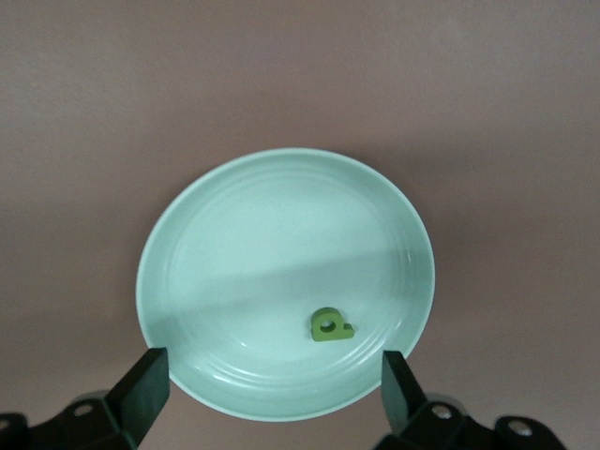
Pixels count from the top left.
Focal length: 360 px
Does pointing the jaws straight at the blue plate near column 286, row 233 require an upward or a downward shift in the gripper camera image? Use a full sentence. -> In the wrist camera image, pointing straight at the blue plate near column 286, row 233 requires the gripper to move up.
So how far away from us is the blue plate near column 286, row 233 in this picture, in metres? Roughly is fine. Use a full sentence. -> The range from the camera to the blue plate near column 286, row 233 is 0.25 m.
